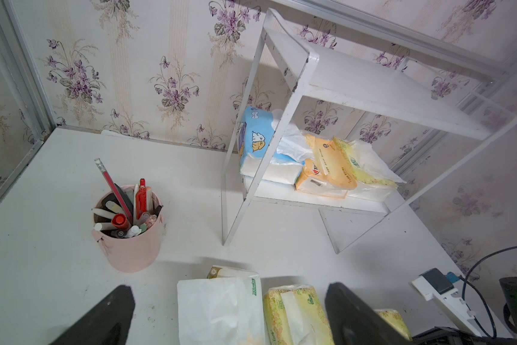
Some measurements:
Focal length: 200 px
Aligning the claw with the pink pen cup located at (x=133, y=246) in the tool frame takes 143 mm to the left and 129 mm down.
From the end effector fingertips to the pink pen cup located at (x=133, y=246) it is 250 mm.
